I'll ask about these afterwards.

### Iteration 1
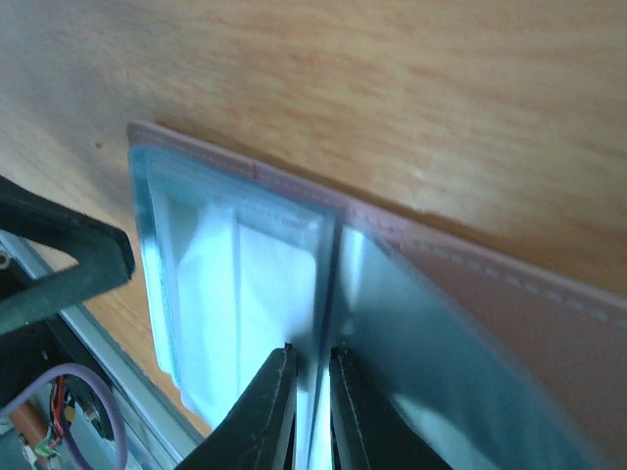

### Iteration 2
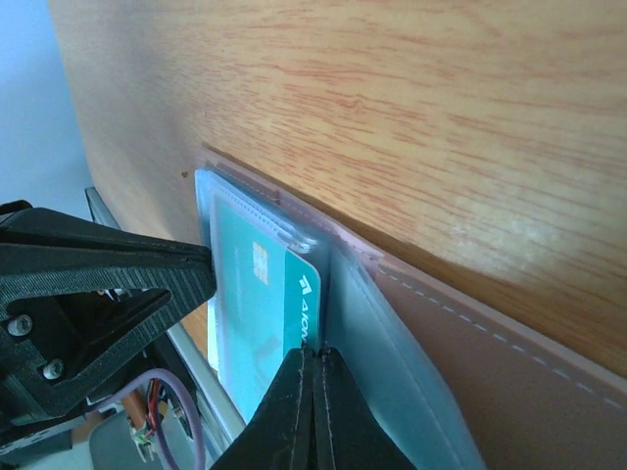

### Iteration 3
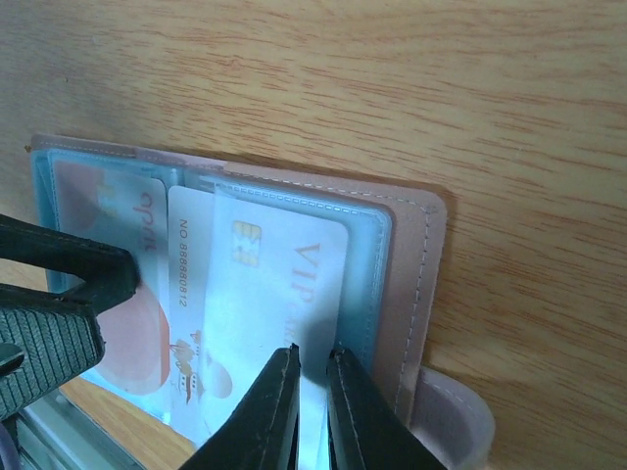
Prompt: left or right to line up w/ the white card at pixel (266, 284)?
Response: Left.

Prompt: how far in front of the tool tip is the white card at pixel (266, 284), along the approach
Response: 0.5in.

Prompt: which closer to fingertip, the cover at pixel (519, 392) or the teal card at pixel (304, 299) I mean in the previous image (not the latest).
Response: The teal card.

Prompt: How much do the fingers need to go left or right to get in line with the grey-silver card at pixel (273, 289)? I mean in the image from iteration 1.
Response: Left by 0.4in.

